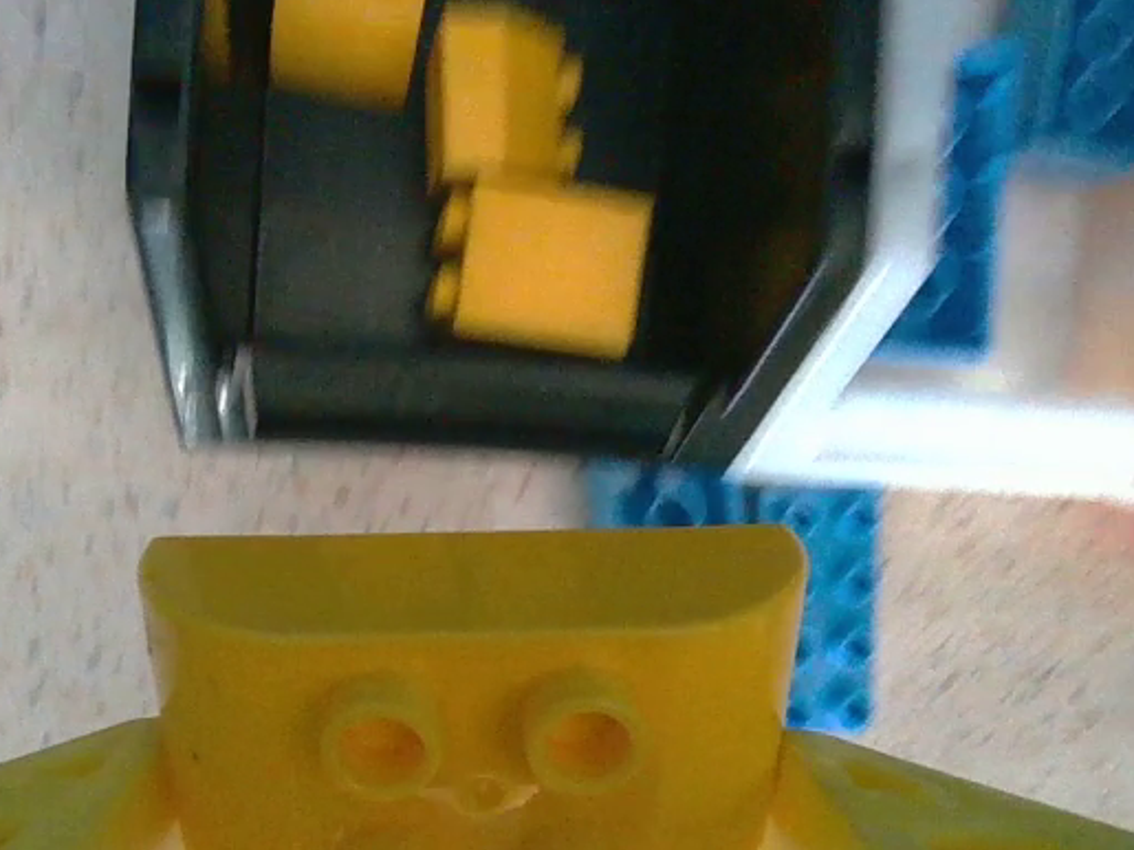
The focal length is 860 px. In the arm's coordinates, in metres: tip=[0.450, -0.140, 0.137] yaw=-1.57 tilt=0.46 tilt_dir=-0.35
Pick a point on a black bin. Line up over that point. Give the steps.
Black bin: at (461, 397)
Spot straight below the gripper: (471, 776)
Gap right in the picture ≈ 0.011 m
Gap up in the picture ≈ 0.043 m
Picture right, in the arm's axes = (cos(yaw), sin(yaw)) = (cos(-1.57), sin(-1.57)) = (0.001, -1.000)
Picture up, in the arm's axes = (-sin(yaw), cos(yaw)) = (1.000, 0.001)
Move = gap right · picture right + gap up · picture up = 0.011 · (0.001, -1.000) + 0.043 · (1.000, 0.001) = (0.043, -0.011) m
Goal = tip + move = (0.450, -0.140) + (0.043, -0.011) = (0.493, -0.151) m
Distance to move = √(0.043² + (-0.011)²) = 0.044 m
Lined up before moving (within 0.02 m)? 0.044 ≥ 0.02, so no
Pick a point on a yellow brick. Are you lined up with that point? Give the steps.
Yellow brick: at (472, 705)
Spot straight below the gripper: (471, 776)
Gap right in the picture ≈ -0.004 m
Gap up in the picture ≈ 0.015 m
Picture right, in the arm's axes = (cos(yaw), sin(yaw)) = (cos(-1.57), sin(-1.57)) = (0.001, -1.000)
Picture up, in the arm's axes = (-sin(yaw), cos(yaw)) = (1.000, 0.001)
Move = gap right · picture right + gap up · picture up = -0.004 · (0.001, -1.000) + 0.015 · (1.000, 0.001) = (0.015, 0.004) m
Goal = tip + move = (0.450, -0.140) + (0.015, 0.004) = (0.465, -0.136) m
Distance to move = √(0.015² + 0.004²) = 0.016 m
Lined up (within 0.02 m)? 0.016 < 0.02, so yes
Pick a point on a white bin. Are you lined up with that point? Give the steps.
White bin: at (901, 408)
Spot straight below the gripper: (471, 776)
Gap right in the picture ≈ 0.105 m
Gap up in the picture ≈ 0.042 m
Picture right, in the arm's axes = (cos(yaw), sin(yaw)) = (cos(-1.57), sin(-1.57)) = (0.001, -1.000)
Picture up, in the arm's axes = (-sin(yaw), cos(yaw)) = (1.000, 0.001)
Move = gap right · picture right + gap up · picture up = 0.105 · (0.001, -1.000) + 0.042 · (1.000, 0.001) = (0.042, -0.105) m
Goal = tip + move = (0.450, -0.140) + (0.042, -0.105) = (0.492, -0.245) m
Distance to move = √(0.042² + (-0.105)²) = 0.113 m
Lined up (within 0.02 m)? 0.113 ≥ 0.02, so no
